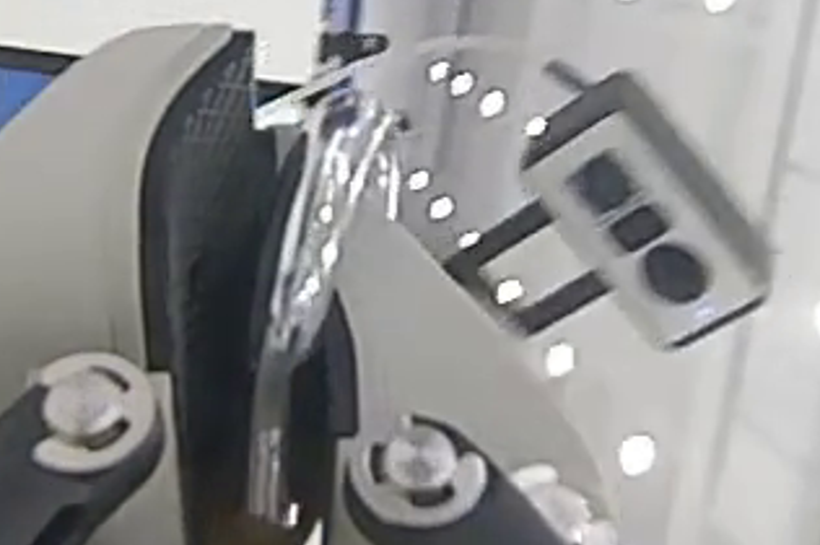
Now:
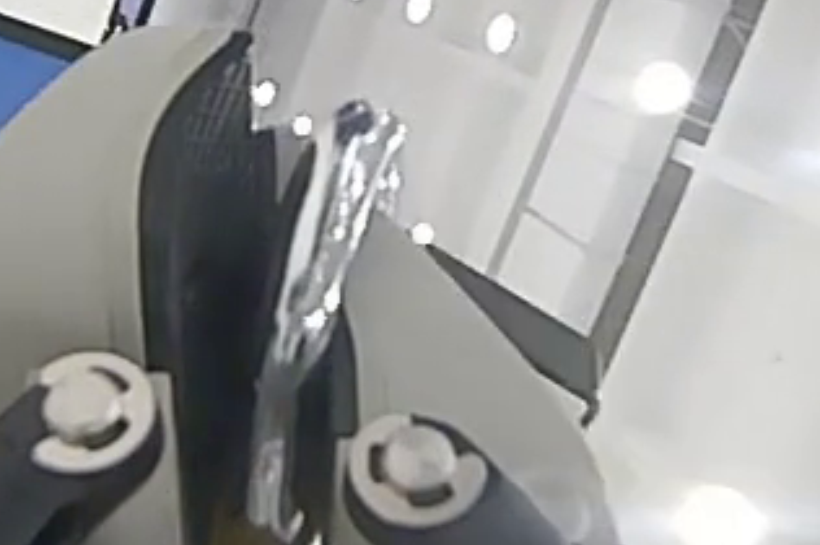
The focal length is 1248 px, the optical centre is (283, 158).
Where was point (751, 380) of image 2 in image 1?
out of view
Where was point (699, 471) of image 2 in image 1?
out of view
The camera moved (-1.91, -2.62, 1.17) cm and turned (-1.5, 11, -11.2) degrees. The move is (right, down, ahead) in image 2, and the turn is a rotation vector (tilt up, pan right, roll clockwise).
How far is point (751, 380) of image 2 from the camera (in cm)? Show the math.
Match in image 1: out of view, so can't triangulate
Depth ≈ 458.7 cm
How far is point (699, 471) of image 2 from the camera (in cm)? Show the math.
Match in image 1: out of view, so can't triangulate
Depth ≈ 470.7 cm
